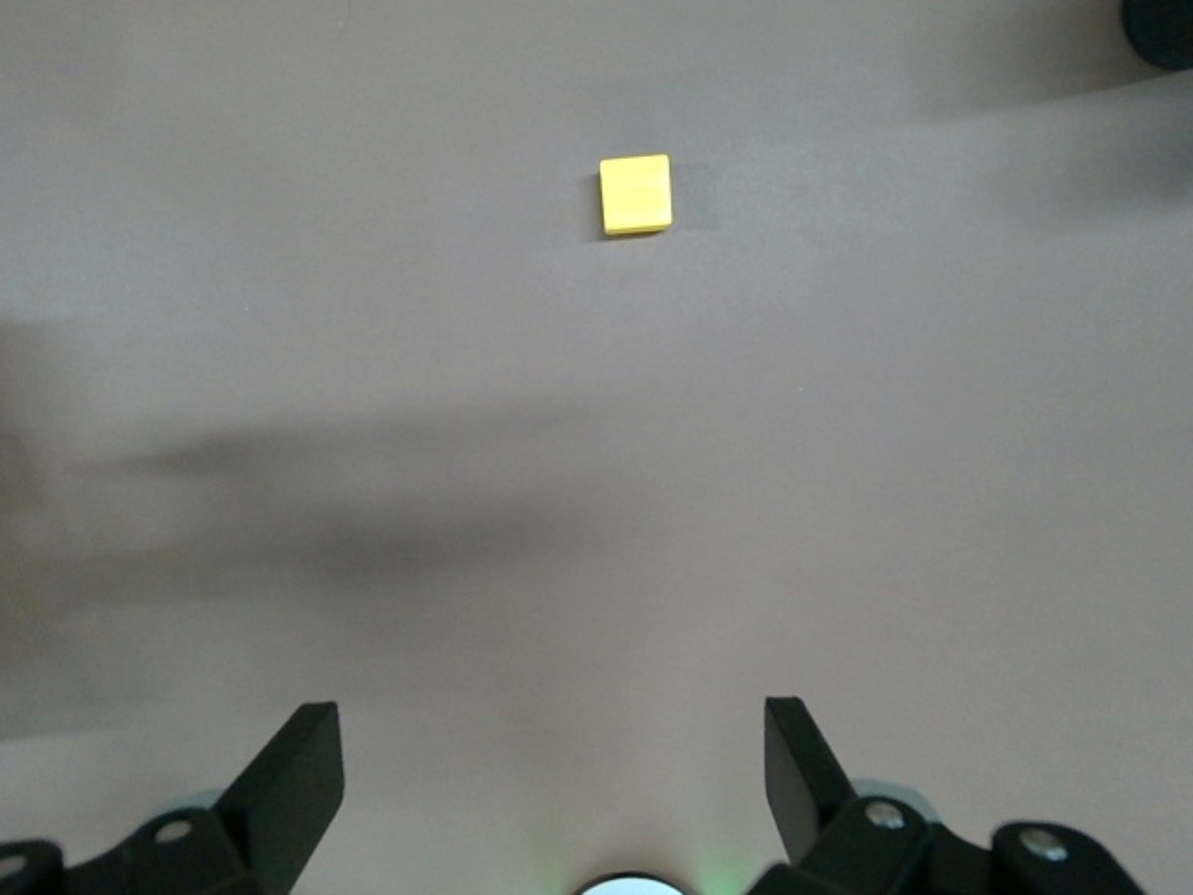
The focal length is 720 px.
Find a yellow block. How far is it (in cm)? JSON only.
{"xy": [636, 185], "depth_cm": 51.3}
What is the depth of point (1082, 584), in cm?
62.3
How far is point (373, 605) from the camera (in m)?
0.637
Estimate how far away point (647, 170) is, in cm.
51.0
